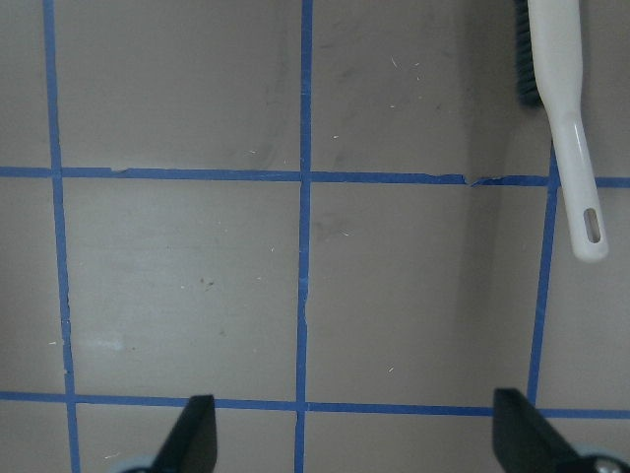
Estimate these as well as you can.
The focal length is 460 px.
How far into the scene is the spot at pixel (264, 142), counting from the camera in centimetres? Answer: The spot at pixel (264, 142) has a depth from the camera of 43.5 cm.
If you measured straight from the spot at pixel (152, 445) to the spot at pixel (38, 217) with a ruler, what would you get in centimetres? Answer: As the crow flies, the spot at pixel (152, 445) to the spot at pixel (38, 217) is 26.6 cm.
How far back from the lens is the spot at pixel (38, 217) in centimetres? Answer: The distance from the camera to the spot at pixel (38, 217) is 45.2 cm.
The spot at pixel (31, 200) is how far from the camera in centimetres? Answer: From where the picture was taken, the spot at pixel (31, 200) is about 45.0 cm away.
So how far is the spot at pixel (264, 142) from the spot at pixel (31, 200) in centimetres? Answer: Measured point to point, the spot at pixel (264, 142) and the spot at pixel (31, 200) are 23.8 cm apart.
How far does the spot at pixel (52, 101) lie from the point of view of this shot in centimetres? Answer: The spot at pixel (52, 101) lies at roughly 43.4 cm from the camera.
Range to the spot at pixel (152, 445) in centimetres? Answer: From the lens, the spot at pixel (152, 445) is about 49.0 cm away.
